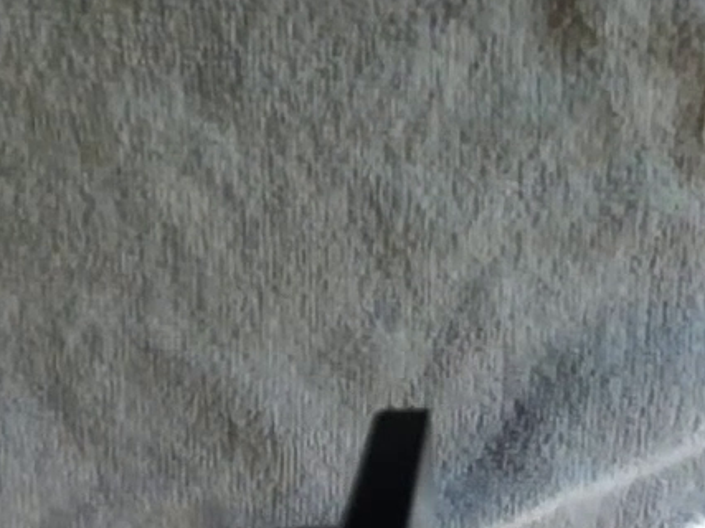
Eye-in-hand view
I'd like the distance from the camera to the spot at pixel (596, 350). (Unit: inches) I'd say 11.4 inches.
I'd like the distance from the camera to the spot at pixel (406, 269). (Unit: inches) I'd say 11.2 inches.
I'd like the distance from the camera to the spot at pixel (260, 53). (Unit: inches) I'd say 10.6 inches.
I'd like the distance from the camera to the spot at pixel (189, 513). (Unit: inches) I'd say 12.1 inches.
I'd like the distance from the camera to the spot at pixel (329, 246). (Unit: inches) I'd say 11.2 inches.
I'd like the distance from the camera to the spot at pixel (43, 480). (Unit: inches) I'd say 12.2 inches.
